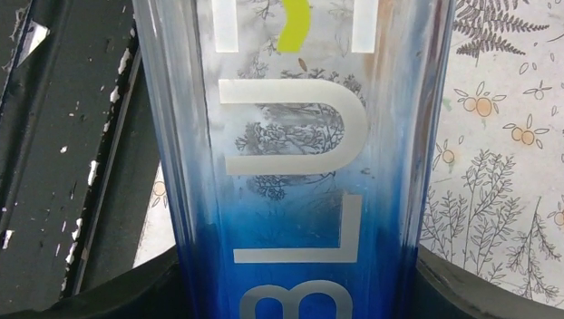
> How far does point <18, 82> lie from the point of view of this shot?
24.4 centimetres
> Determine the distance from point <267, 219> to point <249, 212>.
0.4 centimetres
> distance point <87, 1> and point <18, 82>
6.4 centimetres
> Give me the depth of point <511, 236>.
24.6 centimetres
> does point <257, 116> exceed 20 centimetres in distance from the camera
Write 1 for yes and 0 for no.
0
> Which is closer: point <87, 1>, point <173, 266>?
point <173, 266>
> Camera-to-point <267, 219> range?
8.8 centimetres
